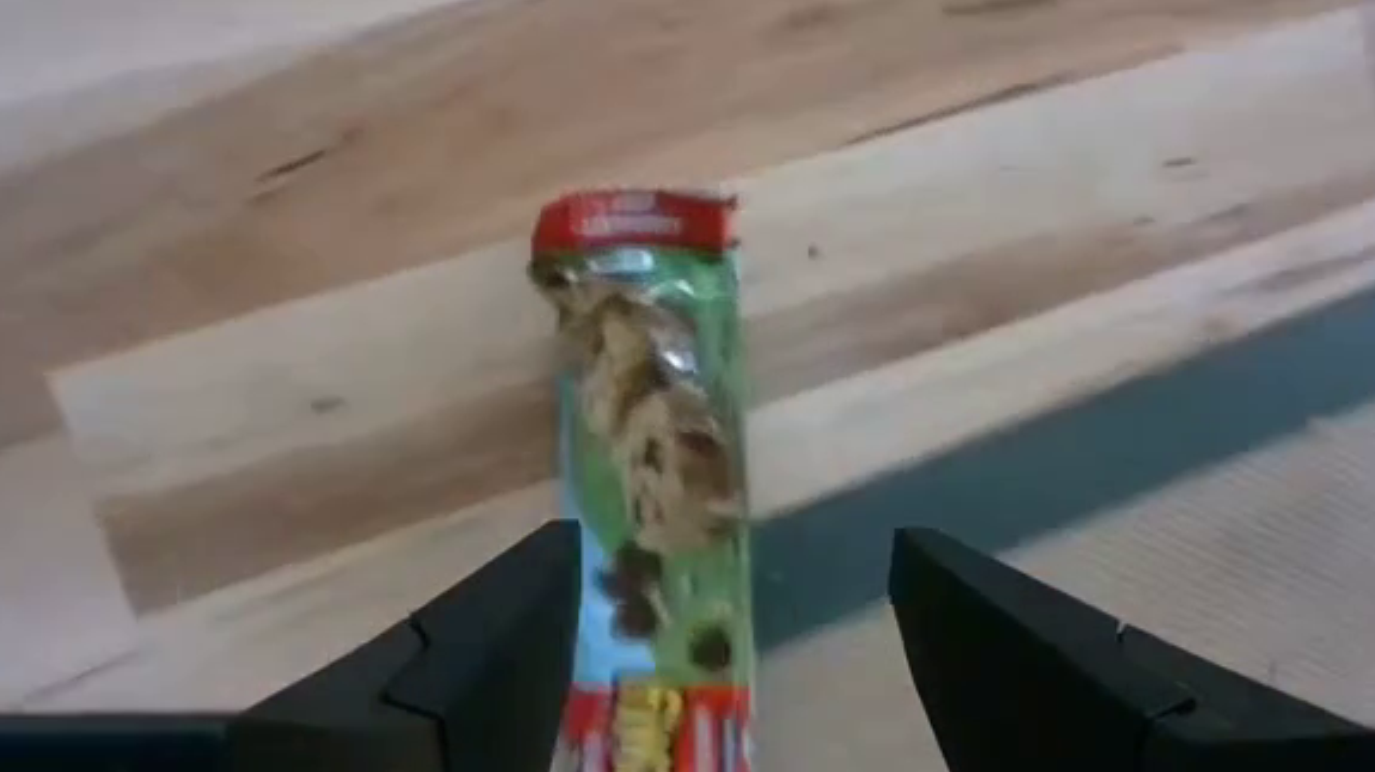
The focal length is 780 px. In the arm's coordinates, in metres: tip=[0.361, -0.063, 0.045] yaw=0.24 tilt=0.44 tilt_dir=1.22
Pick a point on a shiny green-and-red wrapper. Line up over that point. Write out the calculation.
Shiny green-and-red wrapper: at (656, 531)
Spot straight below the gripper: (685, 535)
Offset right in the image ≈ -0.005 m
Offset up in the image ≈ 0.000 m
Image right, in the arm's axes = (cos(yaw), sin(yaw)) = (cos(0.24), sin(0.24)) = (0.971, 0.238)
Image up, in the arm's axes = (-sin(yaw), cos(yaw)) = (-0.238, 0.971)
Move = offset right × image right + offset up × image up = -0.005 × (0.971, 0.238) + 0.000 × (-0.238, 0.971) = (-0.005, -0.001) m
Target = tip + move = (0.361, -0.063) + (-0.005, -0.001) = (0.356, -0.064) m
Distance to move = √((-0.005)² + (-0.001)²) = 0.005 m
Lined up before the move (within 0.02 m)? 0.005 < 0.02, so yes
